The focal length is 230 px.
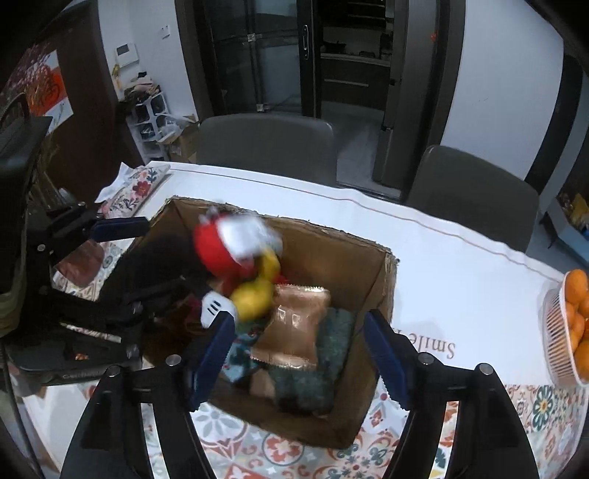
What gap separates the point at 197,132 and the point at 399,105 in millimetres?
1396

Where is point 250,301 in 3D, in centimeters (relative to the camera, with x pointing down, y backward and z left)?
(3.3, -15.6, 3.3)

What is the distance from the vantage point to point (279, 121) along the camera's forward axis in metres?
0.43

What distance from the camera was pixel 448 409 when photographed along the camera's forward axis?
0.645 feet

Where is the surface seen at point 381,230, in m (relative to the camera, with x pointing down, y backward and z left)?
(-0.040, -0.375, -0.146)

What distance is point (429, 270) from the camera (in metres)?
0.32

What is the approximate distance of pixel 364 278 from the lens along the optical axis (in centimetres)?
20.2

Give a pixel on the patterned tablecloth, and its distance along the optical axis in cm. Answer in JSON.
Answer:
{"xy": [258, 442], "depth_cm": 19.6}

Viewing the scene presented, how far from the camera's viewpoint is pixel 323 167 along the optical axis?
1.455 ft

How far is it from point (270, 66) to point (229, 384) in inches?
58.44

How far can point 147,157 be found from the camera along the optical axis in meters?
1.53

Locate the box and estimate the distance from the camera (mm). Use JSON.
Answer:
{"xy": [383, 287], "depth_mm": 160}

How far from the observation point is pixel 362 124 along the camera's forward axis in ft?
7.50

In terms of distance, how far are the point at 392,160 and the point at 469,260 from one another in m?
1.27

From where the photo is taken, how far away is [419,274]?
32.0 centimetres

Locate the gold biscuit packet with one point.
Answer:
(295, 328)

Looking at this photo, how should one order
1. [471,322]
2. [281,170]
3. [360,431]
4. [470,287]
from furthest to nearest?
[281,170] → [470,287] → [471,322] → [360,431]

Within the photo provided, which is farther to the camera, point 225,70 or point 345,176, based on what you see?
point 345,176

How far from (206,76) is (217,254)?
167.4cm

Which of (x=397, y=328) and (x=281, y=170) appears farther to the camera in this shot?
(x=281, y=170)
